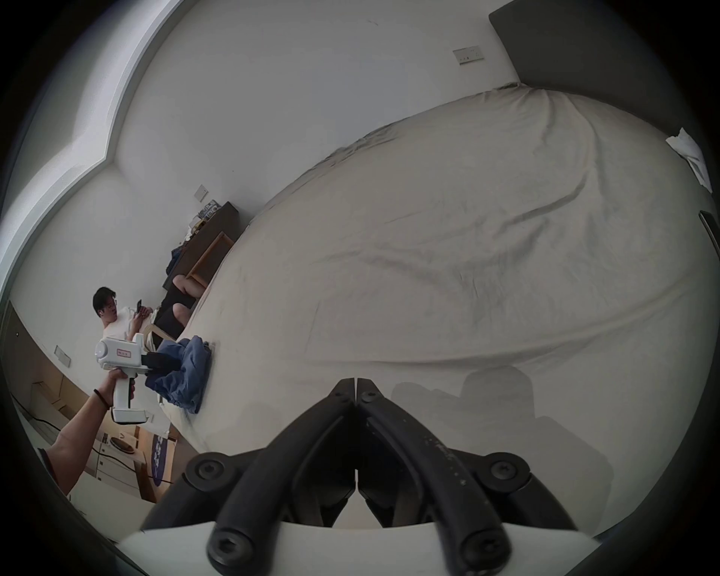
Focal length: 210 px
| depth at the spot at (198, 275) (centimetres) | 116.1 |
| nearest pick (the spot at (519, 197), the spot at (306, 248)) | spot at (519, 197) |
| the spot at (451, 136) or the spot at (213, 186) in front | spot at (451, 136) |
| distant one of the spot at (267, 242), the spot at (336, 203) | spot at (267, 242) |
| the spot at (198, 275) → the spot at (336, 203) length (centimetres) | 122.4 |
| distance between the spot at (451, 136) and the spot at (519, 197) (centimetres) | 37.1 |
